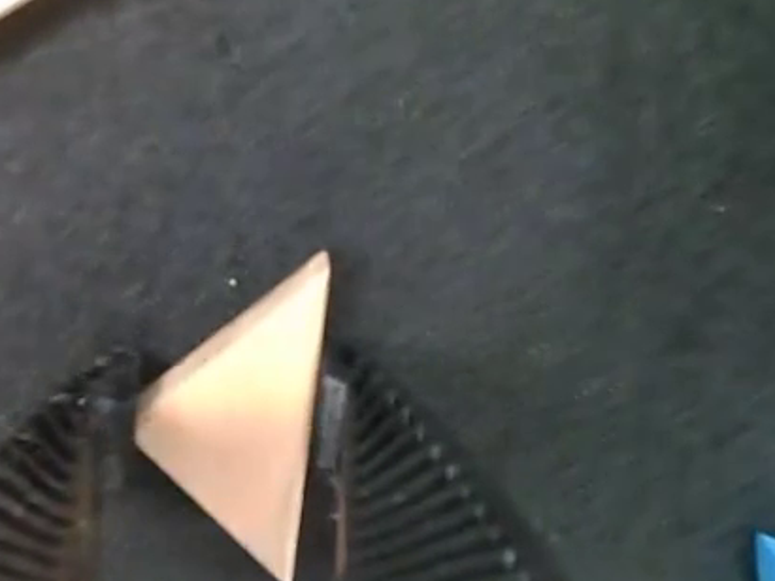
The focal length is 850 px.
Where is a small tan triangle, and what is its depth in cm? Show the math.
Location: (238, 427)
Edges: (139, 398), (312, 420)
Apparent size = √((312 - 139)² + (420 - 398)²) = 174 px
Real size ≈ 2.4 cm
Distance from the camera = focal length × real size / apparent size = 850 × 2.4 / 174 = 11.7 cm
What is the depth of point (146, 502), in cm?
13.1
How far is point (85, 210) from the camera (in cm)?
11.3
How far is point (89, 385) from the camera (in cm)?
11.3
